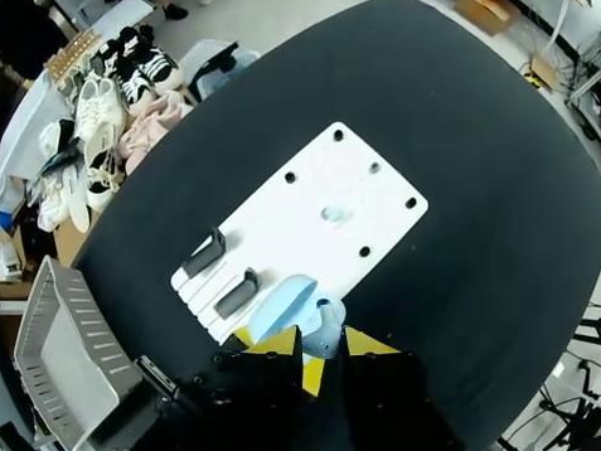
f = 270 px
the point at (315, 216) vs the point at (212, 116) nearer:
the point at (315, 216)
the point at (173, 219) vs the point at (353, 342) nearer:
the point at (353, 342)
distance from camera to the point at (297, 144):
33.0 centimeters
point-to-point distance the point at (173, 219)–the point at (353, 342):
31.0 centimeters
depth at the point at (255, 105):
34.9 centimeters
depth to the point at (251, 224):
30.9 centimeters
